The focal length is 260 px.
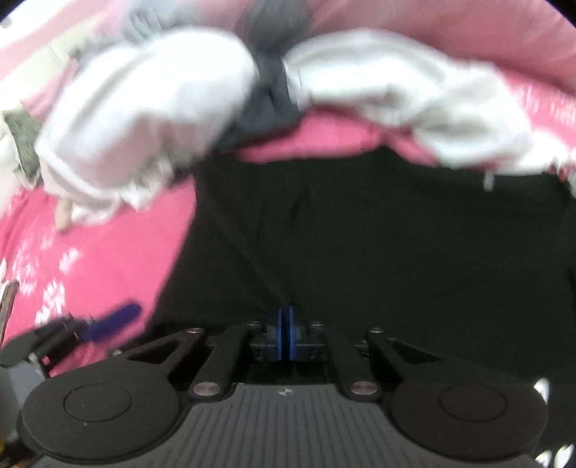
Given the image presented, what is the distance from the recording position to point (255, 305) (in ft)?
0.561

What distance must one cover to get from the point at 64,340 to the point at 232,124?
0.270 metres

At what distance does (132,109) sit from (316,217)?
0.737 feet

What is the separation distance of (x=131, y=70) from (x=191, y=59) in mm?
72

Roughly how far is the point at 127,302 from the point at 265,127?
0.223 metres

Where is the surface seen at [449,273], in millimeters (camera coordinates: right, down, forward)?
(104, 16, 149)

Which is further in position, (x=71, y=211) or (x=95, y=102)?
(x=71, y=211)

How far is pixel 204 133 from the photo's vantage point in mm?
275

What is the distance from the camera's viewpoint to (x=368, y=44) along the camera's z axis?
0.231m

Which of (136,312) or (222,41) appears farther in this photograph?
(222,41)

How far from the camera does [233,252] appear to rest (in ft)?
0.649

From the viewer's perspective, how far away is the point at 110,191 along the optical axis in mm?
289

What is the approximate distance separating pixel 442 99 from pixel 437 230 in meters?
0.140

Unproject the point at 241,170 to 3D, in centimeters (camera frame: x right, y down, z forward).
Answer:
(-4.4, -7.5, 25.1)

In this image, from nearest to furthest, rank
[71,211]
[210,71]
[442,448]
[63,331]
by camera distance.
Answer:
[442,448], [63,331], [210,71], [71,211]

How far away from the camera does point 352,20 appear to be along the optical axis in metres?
0.289

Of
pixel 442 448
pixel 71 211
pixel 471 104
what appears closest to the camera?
pixel 442 448

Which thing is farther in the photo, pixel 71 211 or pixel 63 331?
pixel 71 211

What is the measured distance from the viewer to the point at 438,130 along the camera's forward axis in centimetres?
21.2

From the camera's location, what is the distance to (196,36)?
0.764 ft

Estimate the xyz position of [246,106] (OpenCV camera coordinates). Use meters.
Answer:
(-0.044, -0.157, 0.270)

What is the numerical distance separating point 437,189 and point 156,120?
0.277 m

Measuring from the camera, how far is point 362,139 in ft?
0.812
